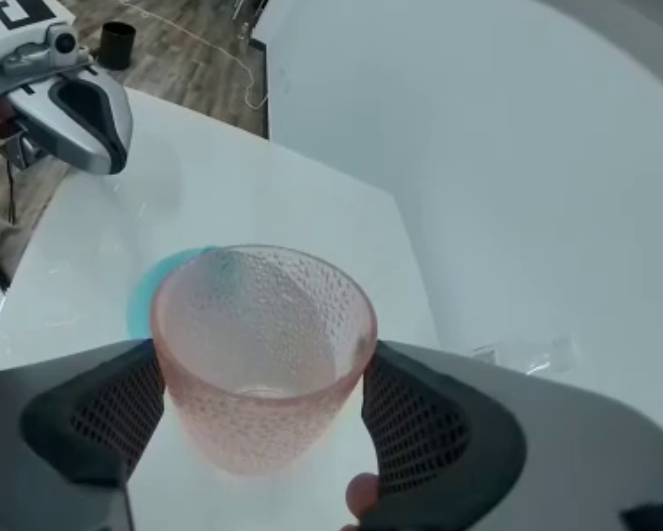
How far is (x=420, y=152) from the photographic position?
64.5cm

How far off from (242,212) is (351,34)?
3.942ft

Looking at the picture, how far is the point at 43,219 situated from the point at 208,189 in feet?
0.65

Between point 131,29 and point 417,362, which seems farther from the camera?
point 131,29

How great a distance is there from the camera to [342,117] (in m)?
0.94

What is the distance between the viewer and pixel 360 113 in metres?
0.86

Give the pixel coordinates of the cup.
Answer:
[265,357]

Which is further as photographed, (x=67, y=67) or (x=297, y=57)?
(x=297, y=57)

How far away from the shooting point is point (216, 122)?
35.8 cm

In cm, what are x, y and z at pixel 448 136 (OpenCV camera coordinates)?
(29.2, -29.0, 58.5)

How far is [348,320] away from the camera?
11.2cm

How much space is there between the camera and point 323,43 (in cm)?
116.7

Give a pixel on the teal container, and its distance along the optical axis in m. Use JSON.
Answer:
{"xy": [141, 302], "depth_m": 0.154}

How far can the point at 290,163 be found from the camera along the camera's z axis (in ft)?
1.43

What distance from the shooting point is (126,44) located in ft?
2.86

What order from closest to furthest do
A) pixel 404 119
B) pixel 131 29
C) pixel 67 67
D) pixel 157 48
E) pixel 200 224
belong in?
pixel 67 67 → pixel 200 224 → pixel 404 119 → pixel 131 29 → pixel 157 48

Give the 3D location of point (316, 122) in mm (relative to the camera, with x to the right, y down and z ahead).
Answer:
(-47, -639, 1094)

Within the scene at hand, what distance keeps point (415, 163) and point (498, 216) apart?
261 millimetres

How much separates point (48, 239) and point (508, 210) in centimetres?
67.3
